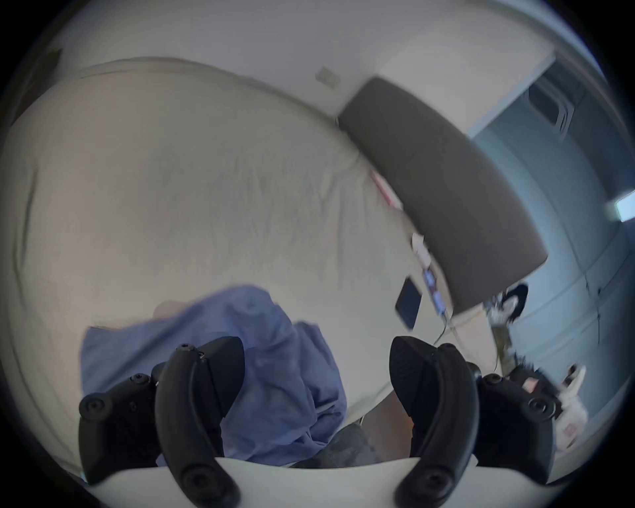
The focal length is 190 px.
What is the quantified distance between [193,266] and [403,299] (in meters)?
0.442

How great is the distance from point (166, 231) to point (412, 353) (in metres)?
0.261

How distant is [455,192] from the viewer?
2.123 ft

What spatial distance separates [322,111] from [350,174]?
0.896 meters

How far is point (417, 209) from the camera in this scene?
2.600 ft

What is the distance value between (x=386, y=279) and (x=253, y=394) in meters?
0.375

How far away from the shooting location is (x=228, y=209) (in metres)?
0.251

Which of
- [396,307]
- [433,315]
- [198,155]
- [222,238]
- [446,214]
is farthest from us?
[446,214]

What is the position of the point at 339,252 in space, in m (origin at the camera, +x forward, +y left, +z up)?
(0.361, -0.043, 0.004)

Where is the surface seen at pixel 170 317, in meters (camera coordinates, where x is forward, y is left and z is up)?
(0.142, 0.146, -0.062)

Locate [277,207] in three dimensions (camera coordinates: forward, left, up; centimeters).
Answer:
(31.8, 7.0, 8.3)

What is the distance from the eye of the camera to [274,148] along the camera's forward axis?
1.369 ft

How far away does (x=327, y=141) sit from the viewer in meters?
0.714

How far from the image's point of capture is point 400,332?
36.1 cm

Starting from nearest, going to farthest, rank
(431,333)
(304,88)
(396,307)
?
(396,307)
(431,333)
(304,88)

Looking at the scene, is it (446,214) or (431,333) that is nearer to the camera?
(431,333)

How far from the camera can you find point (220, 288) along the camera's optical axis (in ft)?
0.635

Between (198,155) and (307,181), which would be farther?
(307,181)

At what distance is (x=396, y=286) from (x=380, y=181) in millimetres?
626

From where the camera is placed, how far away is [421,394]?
0.190 feet

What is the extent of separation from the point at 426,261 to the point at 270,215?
24.05 inches

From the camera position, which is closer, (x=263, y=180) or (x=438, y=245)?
(x=263, y=180)

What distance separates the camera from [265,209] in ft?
0.972
